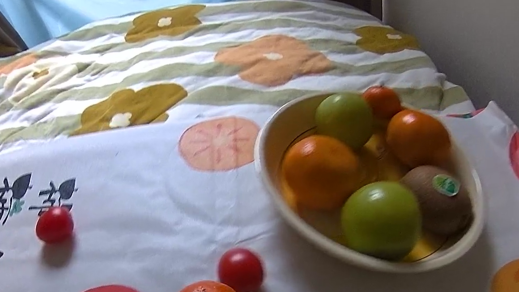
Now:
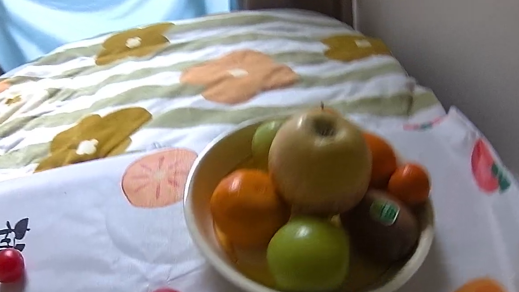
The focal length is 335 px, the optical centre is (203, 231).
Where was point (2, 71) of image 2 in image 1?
[27, 47]
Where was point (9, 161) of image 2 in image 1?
[36, 133]
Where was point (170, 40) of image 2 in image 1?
[203, 22]
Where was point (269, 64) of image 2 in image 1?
[304, 50]
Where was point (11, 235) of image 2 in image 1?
[56, 196]
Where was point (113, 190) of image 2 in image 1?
[170, 152]
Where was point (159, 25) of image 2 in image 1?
[191, 6]
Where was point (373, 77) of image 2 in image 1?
[406, 69]
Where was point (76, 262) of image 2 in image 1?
[133, 223]
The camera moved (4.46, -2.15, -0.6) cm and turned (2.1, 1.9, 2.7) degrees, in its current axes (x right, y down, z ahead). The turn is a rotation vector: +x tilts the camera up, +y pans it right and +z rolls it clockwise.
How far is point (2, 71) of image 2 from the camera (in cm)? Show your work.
Same point in image 1: (27, 47)
Lens distortion: too large to triangulate
Depth by eye ≈ 135.2 cm
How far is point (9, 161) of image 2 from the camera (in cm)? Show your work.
Same point in image 1: (36, 133)
Lens distortion: too large to triangulate
Depth by eye ≈ 74.6 cm
